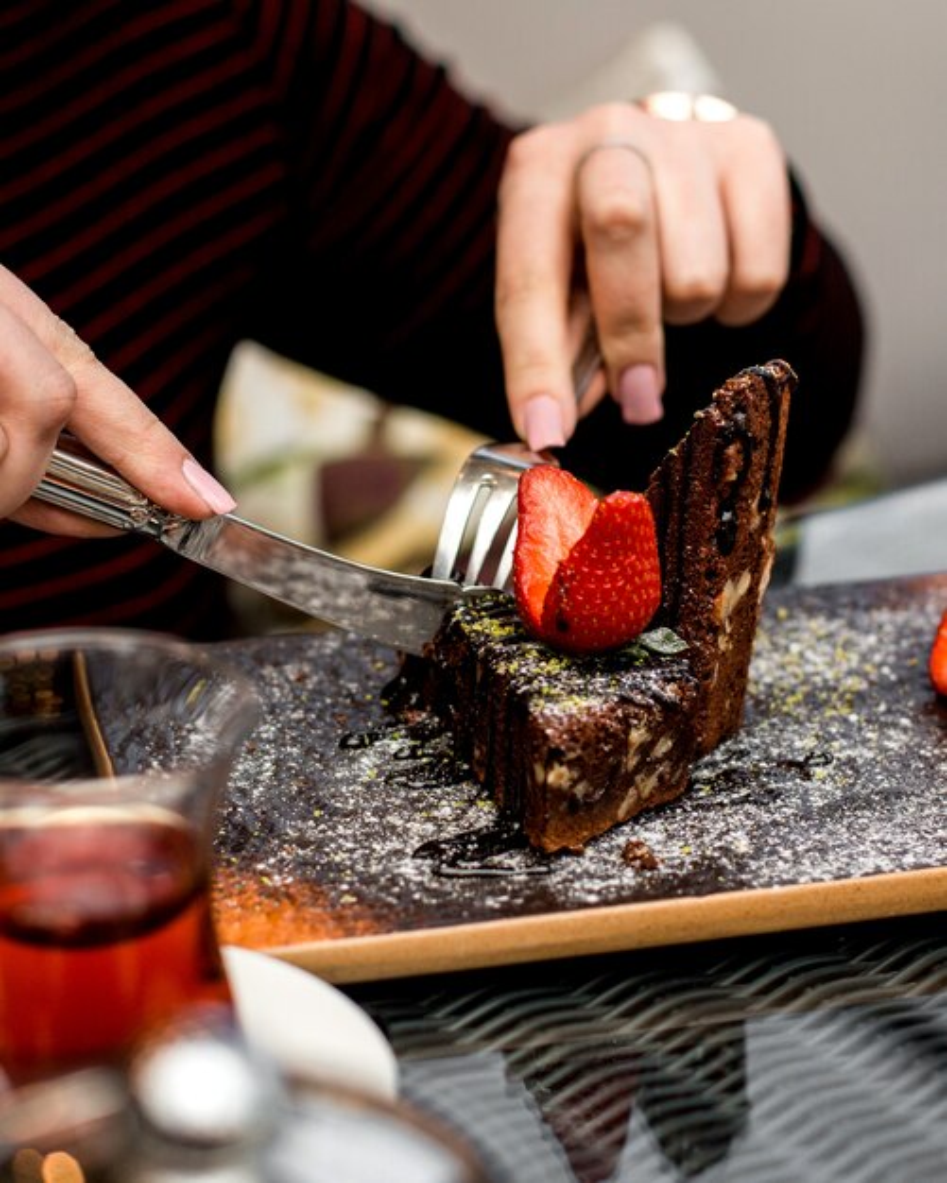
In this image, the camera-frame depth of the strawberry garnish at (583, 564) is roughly 489 millimetres.
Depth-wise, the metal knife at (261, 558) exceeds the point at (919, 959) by 76 millimetres.
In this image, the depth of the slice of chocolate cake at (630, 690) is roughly 494 millimetres.
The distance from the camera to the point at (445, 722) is 535 millimetres.
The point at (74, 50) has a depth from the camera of 650 millimetres.
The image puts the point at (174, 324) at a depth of 685 millimetres.
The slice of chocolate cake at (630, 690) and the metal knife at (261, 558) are 97 millimetres apart.
